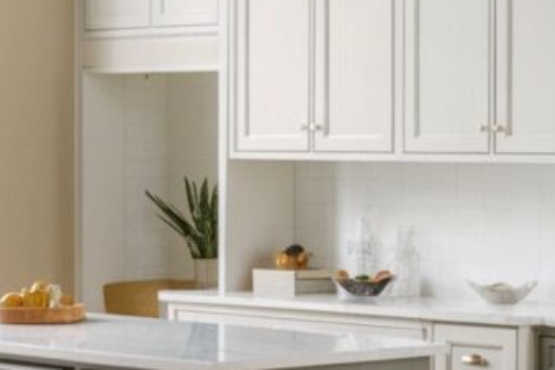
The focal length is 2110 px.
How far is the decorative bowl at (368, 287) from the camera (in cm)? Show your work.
Edge pixels: (335, 281), (394, 280)
True size ≈ 21.0 cm
Apparent size = sqrt((394 - 335)^2 + (281 - 280)^2) = 59 px
Distance = focal length * true size / apparent size = 2110 * 21.0 / 59 = 751.0 cm
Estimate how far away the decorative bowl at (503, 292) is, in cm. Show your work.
Edge pixels: (470, 287), (536, 286)
True size ≈ 22.5 cm
Apparent size = sqrt((536 - 470)^2 + (287 - 286)^2) = 66 px
Distance = focal length * true size / apparent size = 2110 * 22.5 / 66 = 719.3 cm
